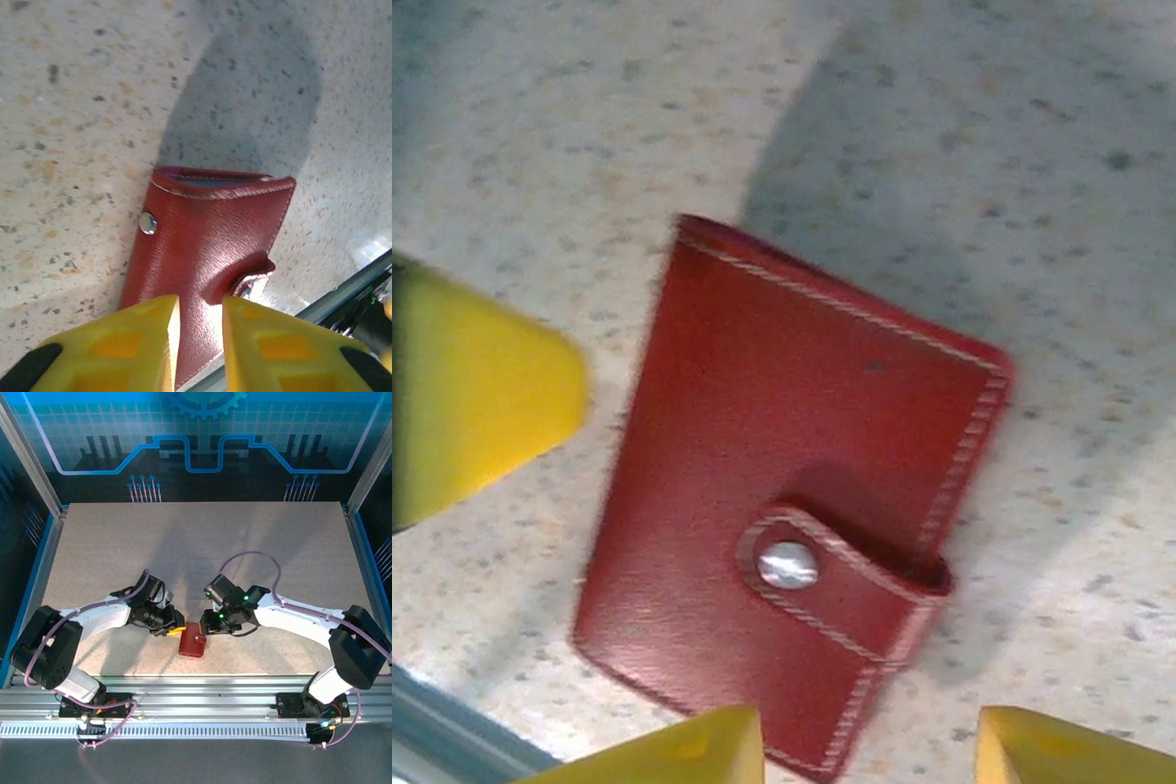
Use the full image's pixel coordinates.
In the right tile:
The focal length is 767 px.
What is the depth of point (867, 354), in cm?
13.5
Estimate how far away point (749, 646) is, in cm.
16.0
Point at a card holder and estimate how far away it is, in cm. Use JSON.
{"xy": [787, 457], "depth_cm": 14.3}
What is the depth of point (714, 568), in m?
0.156
